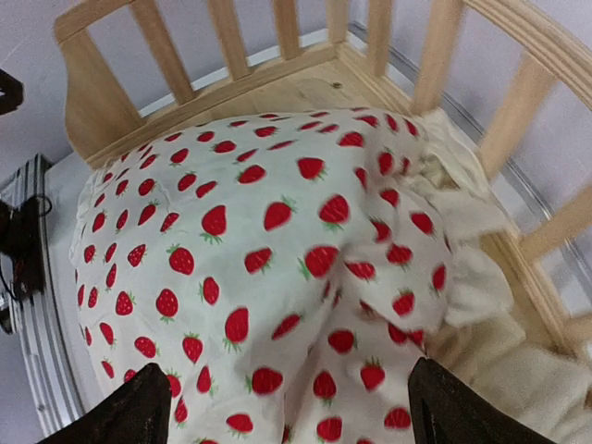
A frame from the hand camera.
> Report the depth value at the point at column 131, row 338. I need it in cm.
It's about 18.5 centimeters away.
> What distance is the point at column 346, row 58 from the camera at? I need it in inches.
Depth: 15.0 inches.
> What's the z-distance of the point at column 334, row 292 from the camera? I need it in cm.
17.0 centimeters.
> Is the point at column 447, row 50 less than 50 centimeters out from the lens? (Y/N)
Y
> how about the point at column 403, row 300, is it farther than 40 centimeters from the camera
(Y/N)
N
